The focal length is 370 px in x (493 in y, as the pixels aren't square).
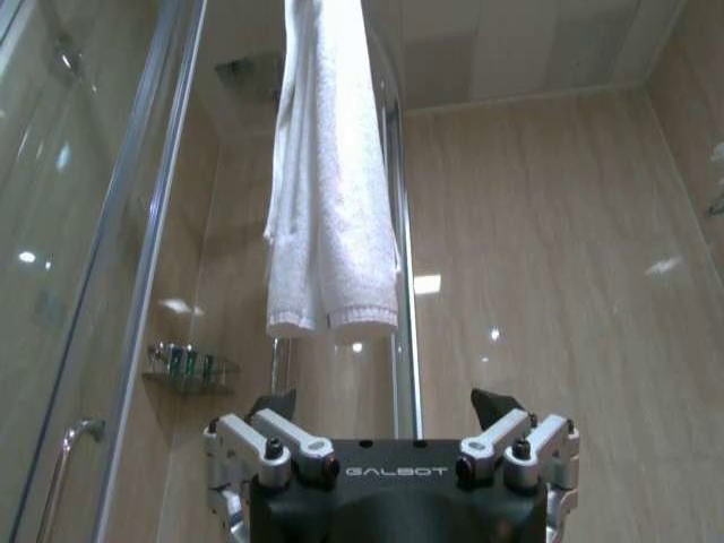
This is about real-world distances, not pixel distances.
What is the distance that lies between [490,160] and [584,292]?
20.74 inches

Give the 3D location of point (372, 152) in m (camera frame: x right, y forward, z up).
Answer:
(0.012, 0.575, 0.146)

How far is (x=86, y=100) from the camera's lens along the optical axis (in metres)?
0.879

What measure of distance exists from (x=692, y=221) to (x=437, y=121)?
0.983 metres

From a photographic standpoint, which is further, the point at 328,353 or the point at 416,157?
the point at 416,157

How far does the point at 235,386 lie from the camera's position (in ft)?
4.263

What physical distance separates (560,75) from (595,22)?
17.8 cm

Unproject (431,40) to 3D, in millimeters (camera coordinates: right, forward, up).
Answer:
(255, 1408, 681)

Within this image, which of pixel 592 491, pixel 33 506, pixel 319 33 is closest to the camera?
pixel 33 506

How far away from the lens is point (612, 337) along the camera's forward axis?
1.217 m

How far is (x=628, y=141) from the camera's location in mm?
1469

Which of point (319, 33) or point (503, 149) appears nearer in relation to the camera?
point (319, 33)

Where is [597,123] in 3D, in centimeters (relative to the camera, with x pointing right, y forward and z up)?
(96.4, 151.7, 47.7)

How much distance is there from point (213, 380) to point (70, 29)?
0.818m

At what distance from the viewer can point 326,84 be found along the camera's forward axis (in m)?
0.601

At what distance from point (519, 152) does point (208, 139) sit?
4.385 feet

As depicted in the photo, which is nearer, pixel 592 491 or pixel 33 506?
pixel 33 506

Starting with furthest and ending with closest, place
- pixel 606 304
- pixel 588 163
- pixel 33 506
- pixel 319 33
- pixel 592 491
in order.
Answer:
pixel 588 163 → pixel 606 304 → pixel 592 491 → pixel 319 33 → pixel 33 506

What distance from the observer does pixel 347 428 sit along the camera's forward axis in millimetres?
1209

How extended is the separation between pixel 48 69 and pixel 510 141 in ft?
4.903

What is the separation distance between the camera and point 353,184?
53.9cm

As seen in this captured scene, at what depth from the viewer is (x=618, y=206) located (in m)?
1.377

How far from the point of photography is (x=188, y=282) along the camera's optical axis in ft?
4.592
